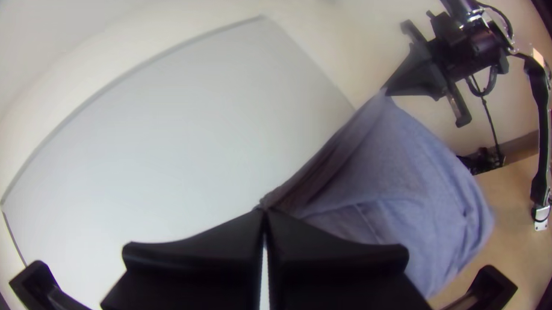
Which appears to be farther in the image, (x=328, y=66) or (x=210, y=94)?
(x=328, y=66)

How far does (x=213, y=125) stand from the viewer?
2.443ft

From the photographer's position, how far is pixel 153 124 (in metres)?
0.677

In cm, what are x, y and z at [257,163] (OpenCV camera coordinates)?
(-6.8, 3.2, 75.8)

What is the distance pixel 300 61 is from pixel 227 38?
1.216 feet

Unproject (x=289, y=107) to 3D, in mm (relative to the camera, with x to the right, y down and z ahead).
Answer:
(57, -199, 858)

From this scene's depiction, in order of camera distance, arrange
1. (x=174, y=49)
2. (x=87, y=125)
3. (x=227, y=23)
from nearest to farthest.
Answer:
(x=87, y=125) → (x=174, y=49) → (x=227, y=23)

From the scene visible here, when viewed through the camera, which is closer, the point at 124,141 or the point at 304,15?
the point at 124,141

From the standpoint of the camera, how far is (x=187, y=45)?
0.796m

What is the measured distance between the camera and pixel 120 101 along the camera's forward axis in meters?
0.651

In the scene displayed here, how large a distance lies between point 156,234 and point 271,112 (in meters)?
0.636

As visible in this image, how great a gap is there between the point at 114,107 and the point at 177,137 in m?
0.327

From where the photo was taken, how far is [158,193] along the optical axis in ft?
2.059

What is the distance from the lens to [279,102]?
851mm

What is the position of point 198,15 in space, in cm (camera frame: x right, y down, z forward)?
(-36.8, -69.3, 79.8)

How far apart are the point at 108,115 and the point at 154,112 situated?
0.214 metres

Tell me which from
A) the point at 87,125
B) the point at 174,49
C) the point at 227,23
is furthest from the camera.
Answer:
the point at 227,23

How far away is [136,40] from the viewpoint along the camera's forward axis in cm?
70.1

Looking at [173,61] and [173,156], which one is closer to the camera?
[173,156]

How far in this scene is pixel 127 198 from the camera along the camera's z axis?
587 millimetres

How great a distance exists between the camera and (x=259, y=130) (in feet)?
2.600

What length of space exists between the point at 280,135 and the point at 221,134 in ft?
0.750

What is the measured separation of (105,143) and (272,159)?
671 mm
